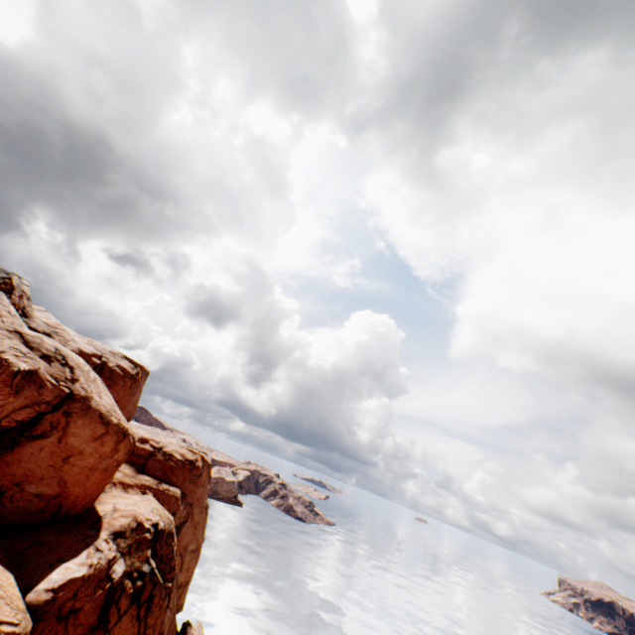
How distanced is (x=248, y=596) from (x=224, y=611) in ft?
26.7

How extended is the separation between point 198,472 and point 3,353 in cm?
3431

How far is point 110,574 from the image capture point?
2289 cm

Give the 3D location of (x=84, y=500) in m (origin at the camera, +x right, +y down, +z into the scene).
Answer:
(-19.87, 15.63, 27.11)

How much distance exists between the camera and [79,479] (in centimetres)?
2633

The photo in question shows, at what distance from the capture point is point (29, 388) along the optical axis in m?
23.2

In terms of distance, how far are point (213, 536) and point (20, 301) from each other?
2862 inches

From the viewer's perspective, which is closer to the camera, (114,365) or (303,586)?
(114,365)

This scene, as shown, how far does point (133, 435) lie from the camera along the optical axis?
30.9 meters

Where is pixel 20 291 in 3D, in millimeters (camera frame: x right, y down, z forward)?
(-27362, -2421, 29234)

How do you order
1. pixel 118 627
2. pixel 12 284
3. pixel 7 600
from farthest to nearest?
pixel 12 284 → pixel 118 627 → pixel 7 600

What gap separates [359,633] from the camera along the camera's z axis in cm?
5725

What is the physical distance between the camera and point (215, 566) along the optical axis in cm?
6219

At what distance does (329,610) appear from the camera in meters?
61.7

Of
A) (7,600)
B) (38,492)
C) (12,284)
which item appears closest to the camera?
(7,600)

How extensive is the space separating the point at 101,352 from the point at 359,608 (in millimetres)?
73878

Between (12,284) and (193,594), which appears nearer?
(12,284)

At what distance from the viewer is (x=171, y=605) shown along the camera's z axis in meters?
35.6

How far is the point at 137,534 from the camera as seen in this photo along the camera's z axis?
26562 mm

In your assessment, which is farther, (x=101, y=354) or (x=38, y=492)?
(x=101, y=354)

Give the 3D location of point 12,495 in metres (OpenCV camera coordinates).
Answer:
(-22.21, 12.96, 23.11)

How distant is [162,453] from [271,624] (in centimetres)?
3274

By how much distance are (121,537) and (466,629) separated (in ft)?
312
